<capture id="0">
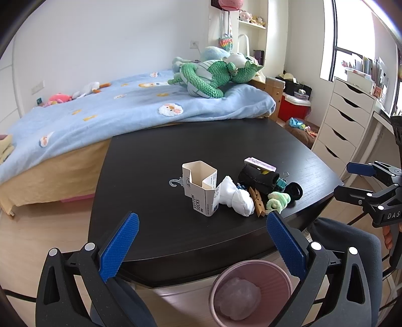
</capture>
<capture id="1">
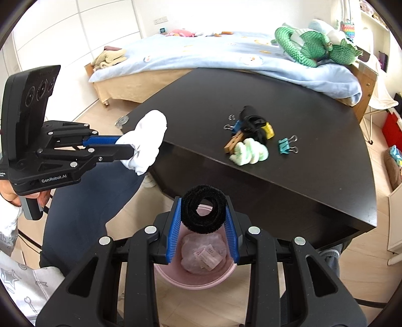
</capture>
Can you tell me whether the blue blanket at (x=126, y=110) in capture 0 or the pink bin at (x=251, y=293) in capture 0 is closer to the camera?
The pink bin.
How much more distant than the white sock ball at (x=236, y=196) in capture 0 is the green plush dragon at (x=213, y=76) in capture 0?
317 millimeters.
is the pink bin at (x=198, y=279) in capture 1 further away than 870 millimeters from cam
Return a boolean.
False
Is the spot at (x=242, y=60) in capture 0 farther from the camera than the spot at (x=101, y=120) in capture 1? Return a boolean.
False
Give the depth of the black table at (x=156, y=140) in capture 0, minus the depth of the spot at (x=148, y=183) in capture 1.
-258 millimeters.
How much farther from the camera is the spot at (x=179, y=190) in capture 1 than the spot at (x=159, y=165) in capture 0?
197 millimeters.
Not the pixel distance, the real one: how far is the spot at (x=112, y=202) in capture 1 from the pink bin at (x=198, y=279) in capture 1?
334 millimeters.
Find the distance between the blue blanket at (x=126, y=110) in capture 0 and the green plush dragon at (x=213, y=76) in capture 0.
368 millimeters.
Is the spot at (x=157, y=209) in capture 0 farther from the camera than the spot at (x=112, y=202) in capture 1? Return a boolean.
False
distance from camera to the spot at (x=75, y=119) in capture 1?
1385 millimeters.
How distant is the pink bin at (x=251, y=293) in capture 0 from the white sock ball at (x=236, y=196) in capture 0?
408 millimeters.
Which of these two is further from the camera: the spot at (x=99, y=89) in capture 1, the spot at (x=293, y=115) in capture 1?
The spot at (x=99, y=89) in capture 1.
